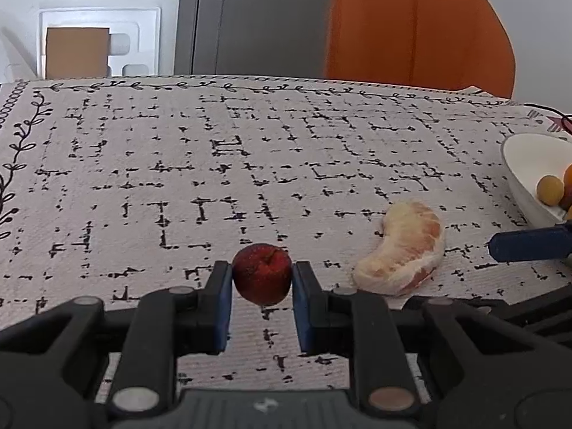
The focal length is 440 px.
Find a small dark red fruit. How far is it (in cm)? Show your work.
Position in the image: (261, 265)
Endpoints: (261, 244), (261, 305)
Span in pixels = 305 - 244 = 61 px
Actual span ≈ 2.1 cm
Depth = focal length × actual span / span in pixels = 440 × 2.1 / 61 = 15.1 cm
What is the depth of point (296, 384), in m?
0.176
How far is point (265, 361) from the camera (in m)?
0.185
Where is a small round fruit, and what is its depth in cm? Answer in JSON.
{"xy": [550, 188], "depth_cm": 31.9}
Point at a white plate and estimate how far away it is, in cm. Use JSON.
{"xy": [531, 156], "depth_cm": 35.6}
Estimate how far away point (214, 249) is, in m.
0.237
